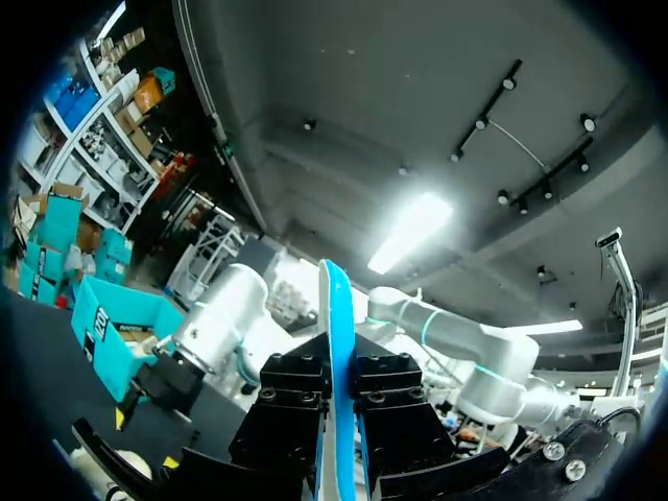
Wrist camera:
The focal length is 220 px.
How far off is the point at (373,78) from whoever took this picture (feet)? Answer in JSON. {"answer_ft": 4.8}
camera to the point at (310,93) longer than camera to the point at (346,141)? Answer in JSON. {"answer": false}
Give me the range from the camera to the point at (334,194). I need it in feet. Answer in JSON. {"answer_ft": 11.1}
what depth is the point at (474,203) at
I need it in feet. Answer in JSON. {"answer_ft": 6.9}
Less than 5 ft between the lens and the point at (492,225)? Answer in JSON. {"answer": false}
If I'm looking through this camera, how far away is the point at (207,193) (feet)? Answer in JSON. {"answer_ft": 12.0}
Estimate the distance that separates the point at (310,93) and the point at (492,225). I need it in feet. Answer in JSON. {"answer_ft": 8.5}
